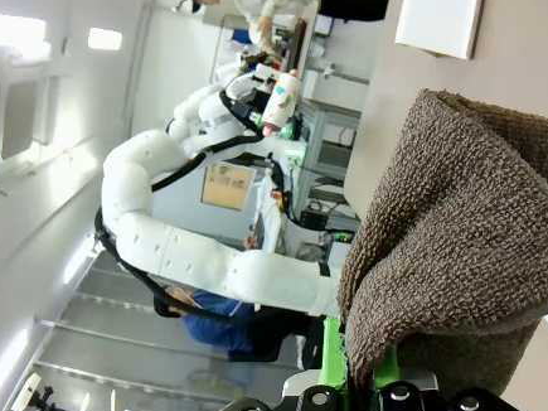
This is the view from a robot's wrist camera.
Using depth, how far is the spot at (91, 43) from the spot at (42, 184) (m)?
~1.39 m
Using depth, how far is the spot at (188, 367) from the spot at (73, 218) (m)?
~1.77 m
Using depth, how far is the spot at (243, 174) from the spot at (100, 346) (m)?
~2.06 m
The spot at (188, 367) is how far from the camera (m)?
~3.79 m
how much further back is the spot at (243, 174) compared to the spot at (432, 293)
Measure in m.
~3.11 m
Tell me the distance from the viewpoint to the spot at (42, 184). Measure in m.
~3.32 m
What's the camera depth reading for the spot at (91, 43) (m)?
~3.77 m
Check whether the distance from the camera to the spot at (73, 218) exceeds 7 m.
no
